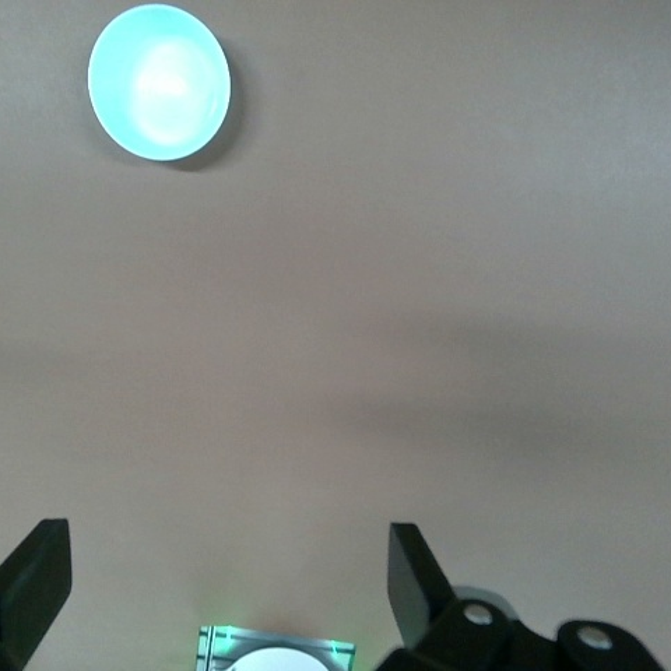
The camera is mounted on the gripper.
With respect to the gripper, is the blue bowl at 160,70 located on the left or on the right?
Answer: Left, that's it.
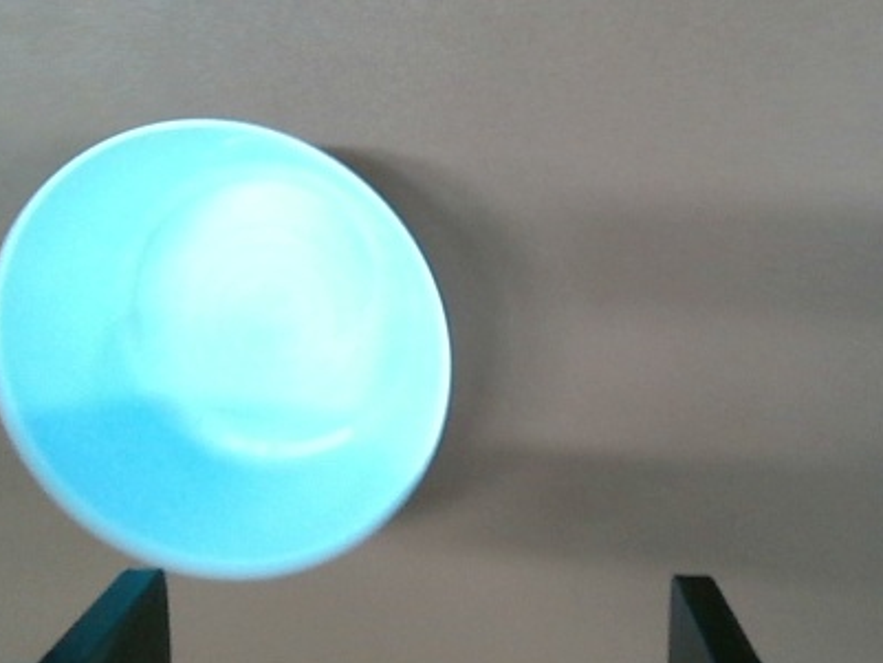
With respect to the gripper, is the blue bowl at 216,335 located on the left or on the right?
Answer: Left, that's it.
